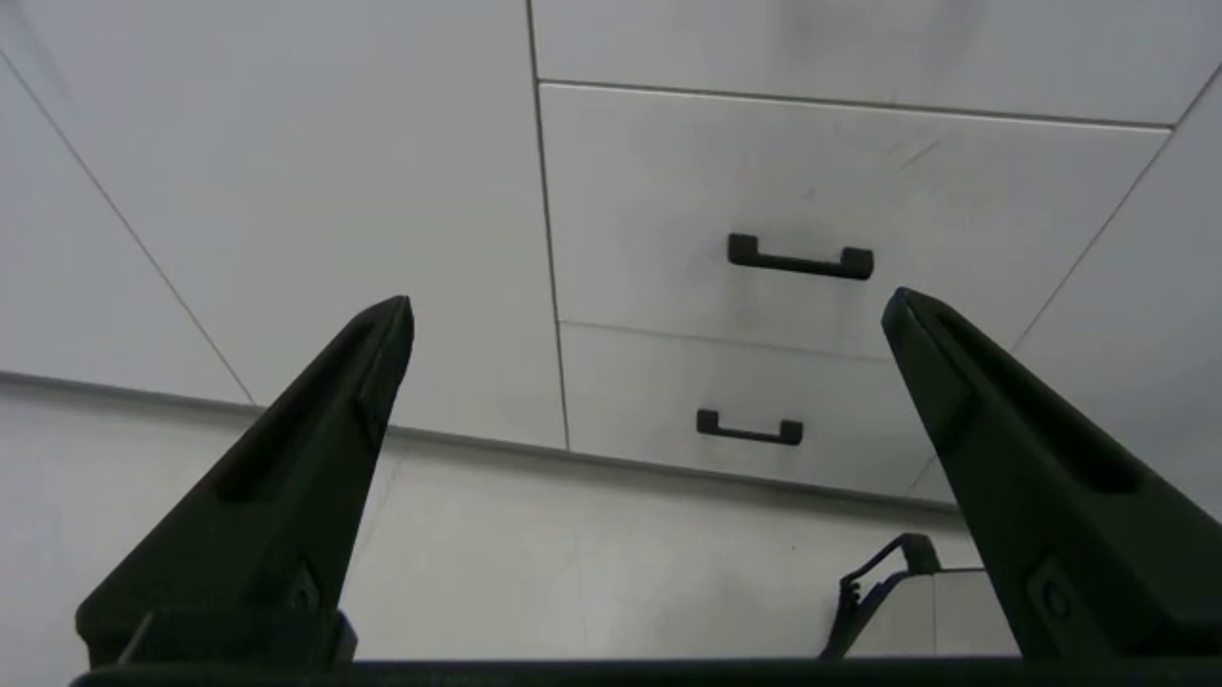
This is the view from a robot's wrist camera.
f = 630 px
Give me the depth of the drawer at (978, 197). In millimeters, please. about 388 mm
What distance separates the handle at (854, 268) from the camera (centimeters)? about 42.3 cm
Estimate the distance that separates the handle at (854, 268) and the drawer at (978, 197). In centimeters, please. about 8.3 cm
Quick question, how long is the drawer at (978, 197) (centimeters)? about 35.1 cm
